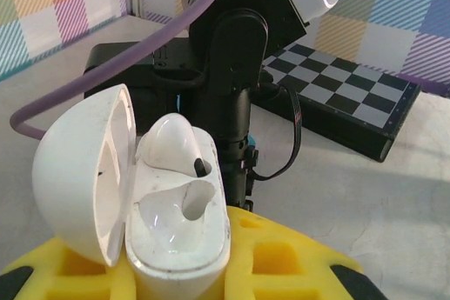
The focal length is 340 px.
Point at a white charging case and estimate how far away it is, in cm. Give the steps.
Position in the image: (92, 162)
Endpoints: (47, 130), (229, 250)
Size in pixels = sqrt((229 - 47)**2 + (250 - 130)**2) = 218 px
Physical size ~ 4.1 cm
Distance = focal length * physical size / size in pixels = 340 * 4.1 / 218 = 6.4 cm
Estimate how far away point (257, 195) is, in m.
0.408
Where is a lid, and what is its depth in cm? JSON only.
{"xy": [83, 179], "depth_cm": 5.7}
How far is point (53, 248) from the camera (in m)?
0.068
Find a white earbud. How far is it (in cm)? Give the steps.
Position in the image: (170, 146)
Endpoints: (144, 160), (196, 141)
Size in pixels = sqrt((196 - 144)**2 + (160 - 141)**2) = 55 px
Physical size ~ 1.3 cm
Distance = focal length * physical size / size in pixels = 340 * 1.3 / 55 = 8.0 cm
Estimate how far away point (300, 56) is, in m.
0.617
